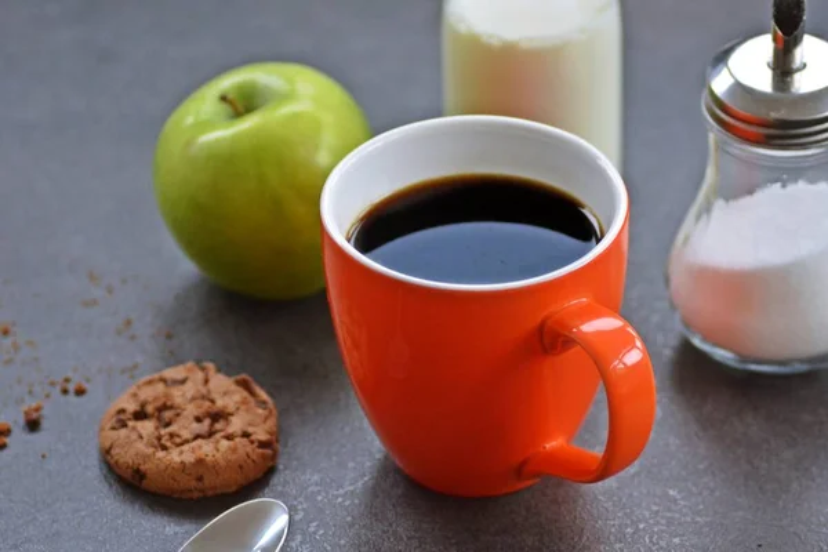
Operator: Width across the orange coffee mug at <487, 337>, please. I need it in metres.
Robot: 0.086 meters
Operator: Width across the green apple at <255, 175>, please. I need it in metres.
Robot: 0.077 meters
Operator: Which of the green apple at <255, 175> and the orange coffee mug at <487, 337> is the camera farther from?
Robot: The green apple
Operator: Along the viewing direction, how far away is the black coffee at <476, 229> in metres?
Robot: 0.614 meters
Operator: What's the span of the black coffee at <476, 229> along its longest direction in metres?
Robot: 0.077 meters
